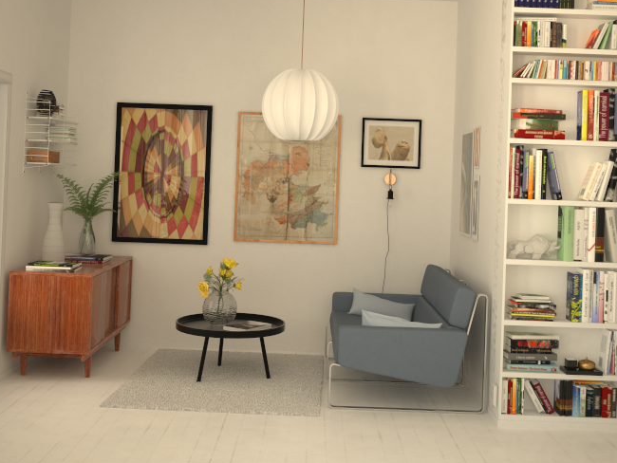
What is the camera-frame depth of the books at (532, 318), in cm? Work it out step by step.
Opposite edges: (504, 316), (553, 319)
Physical span across the view ~ 29.4 cm
Span in the image = sqrt((553 - 504)**2 + (319 - 316)**2) = 49 px
Focal length ~ 840 px
Distance = focal length * physical span / span in the image = 840 * 29.4 / 49 = 504.0 cm
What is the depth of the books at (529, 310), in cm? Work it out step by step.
Opposite edges: (510, 309), (554, 310)
Physical span across the view ~ 26.3 cm
Span in the image = sqrt((554 - 510)**2 + (310 - 309)**2) = 44 px
Distance = focal length * physical span / span in the image = 840 * 26.3 / 44 = 502.1 cm
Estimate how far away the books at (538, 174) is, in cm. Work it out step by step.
Opposite edges: (540, 149), (538, 200)
Physical span across the view ~ 30.4 cm
Span in the image = sqrt((540 - 538)**2 + (200 - 149)**2) = 51 px
Distance = focal length * physical span / span in the image = 840 * 30.4 / 51 = 500.7 cm
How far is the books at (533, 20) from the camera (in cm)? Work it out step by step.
Opposite edges: (515, 19), (557, 20)
Physical span across the view ~ 25.4 cm
Span in the image = sqrt((557 - 515)**2 + (20 - 19)**2) = 42 px
Distance = focal length * physical span / span in the image = 840 * 25.4 / 42 = 508.0 cm
